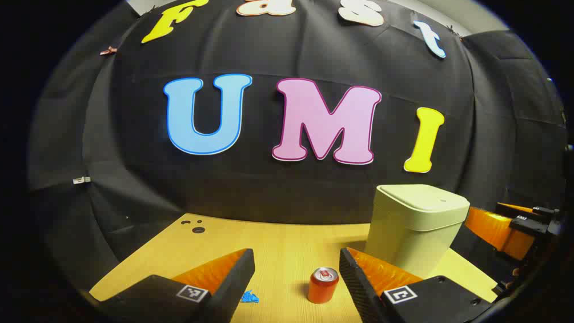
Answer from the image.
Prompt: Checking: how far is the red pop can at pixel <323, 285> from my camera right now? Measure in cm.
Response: Roughly 27.9 cm

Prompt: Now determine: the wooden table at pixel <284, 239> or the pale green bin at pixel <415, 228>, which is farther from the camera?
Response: The wooden table

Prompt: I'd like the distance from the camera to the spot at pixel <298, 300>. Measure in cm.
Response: Roughly 30.4 cm

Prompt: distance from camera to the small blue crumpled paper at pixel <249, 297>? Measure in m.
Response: Roughly 0.307 m

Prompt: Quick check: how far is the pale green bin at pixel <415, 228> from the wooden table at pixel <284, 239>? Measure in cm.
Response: Roughly 46.1 cm

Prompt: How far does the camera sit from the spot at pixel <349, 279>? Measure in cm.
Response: Roughly 10.2 cm

